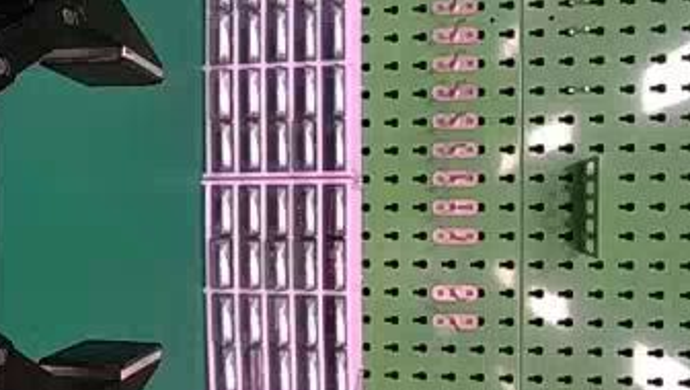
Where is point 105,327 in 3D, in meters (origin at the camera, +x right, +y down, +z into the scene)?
(-0.247, 0.137, 0.459)

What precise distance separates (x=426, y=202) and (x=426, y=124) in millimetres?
141

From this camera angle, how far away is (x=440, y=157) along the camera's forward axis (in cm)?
76.9

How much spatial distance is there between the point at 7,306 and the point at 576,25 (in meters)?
0.852

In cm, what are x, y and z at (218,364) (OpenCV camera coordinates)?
(-19.1, 25.8, 66.8)

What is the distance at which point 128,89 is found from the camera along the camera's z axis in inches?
19.90

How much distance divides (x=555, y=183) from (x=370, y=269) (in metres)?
0.349

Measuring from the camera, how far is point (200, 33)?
0.670m

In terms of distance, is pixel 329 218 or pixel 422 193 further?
pixel 422 193

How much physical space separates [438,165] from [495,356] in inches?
13.59

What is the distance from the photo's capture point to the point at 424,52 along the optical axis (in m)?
0.779

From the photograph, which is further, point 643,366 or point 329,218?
point 643,366

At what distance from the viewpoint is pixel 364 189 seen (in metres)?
0.784

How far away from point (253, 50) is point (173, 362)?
0.450 meters

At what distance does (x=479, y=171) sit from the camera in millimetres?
759

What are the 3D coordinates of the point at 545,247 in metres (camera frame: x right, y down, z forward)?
(0.342, 0.090, 0.739)

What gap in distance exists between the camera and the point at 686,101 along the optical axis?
716mm

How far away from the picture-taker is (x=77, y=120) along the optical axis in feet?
1.398

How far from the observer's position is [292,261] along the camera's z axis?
638mm

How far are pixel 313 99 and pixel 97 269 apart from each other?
1.157 feet

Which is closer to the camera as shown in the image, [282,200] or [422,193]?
[282,200]
